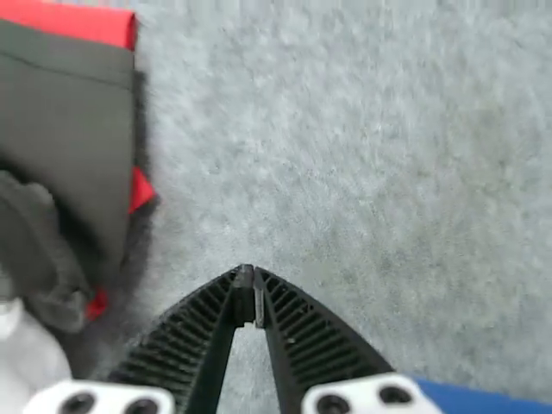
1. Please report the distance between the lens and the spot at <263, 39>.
Maybe 18.1 cm.
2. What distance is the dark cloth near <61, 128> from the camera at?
The depth is 15.3 cm.
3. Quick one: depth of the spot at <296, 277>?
Roughly 16.8 cm from the viewpoint.
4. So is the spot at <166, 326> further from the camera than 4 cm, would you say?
Yep.
